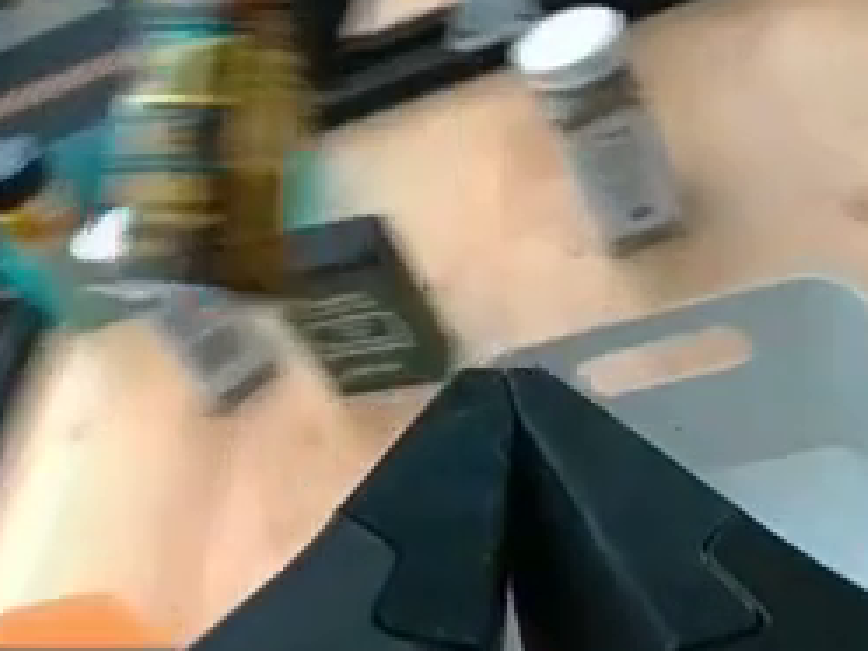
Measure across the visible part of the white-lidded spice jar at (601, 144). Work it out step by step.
True span ≈ 11.3 cm
Edge pixels: (559, 11), (633, 245)
Span in pixels = √((633 − 559)² + (245 − 11)²) = 245 px
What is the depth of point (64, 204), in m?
0.63
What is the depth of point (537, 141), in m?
0.63
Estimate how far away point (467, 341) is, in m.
0.53
